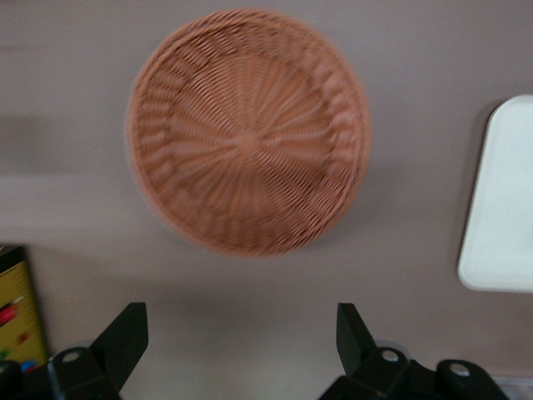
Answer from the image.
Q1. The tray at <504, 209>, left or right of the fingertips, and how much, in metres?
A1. Right: 0.336 metres.

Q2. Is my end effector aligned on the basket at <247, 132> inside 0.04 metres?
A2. No.

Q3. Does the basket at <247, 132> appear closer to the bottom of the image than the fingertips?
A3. No.

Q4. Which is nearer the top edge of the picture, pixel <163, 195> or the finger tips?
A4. Pixel <163, 195>.

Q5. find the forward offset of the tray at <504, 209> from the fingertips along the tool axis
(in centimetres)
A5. 27.7 centimetres.

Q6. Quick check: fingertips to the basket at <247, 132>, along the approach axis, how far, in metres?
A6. 0.284 metres.

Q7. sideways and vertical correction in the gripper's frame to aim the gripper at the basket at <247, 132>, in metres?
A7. Left: 0.014 metres, up: 0.101 metres.

